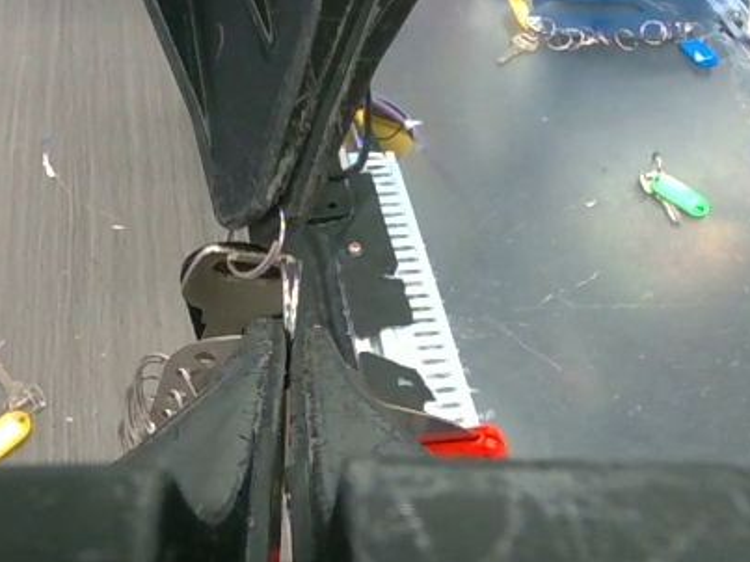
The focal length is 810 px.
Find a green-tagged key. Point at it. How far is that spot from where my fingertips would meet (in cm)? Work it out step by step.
Where the fingertips would meet: pixel (281, 336), depth: about 14.9 cm
Green-tagged key: pixel (670, 188), depth: about 64.7 cm
Forward = object depth - fingertip depth = 64.7 - 14.9 = 49.8 cm
Right of the fingertips: about 30.6 cm
Down from the fingertips: about -5.9 cm
Straight-line distance = sqrt(forward^2 + right^2 + down^2) = sqrt(49.8^2 + 30.6^2 + (-5.9)^2) = 58.7 cm
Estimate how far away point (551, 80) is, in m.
0.736
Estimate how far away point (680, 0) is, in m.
0.827
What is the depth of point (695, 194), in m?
0.643
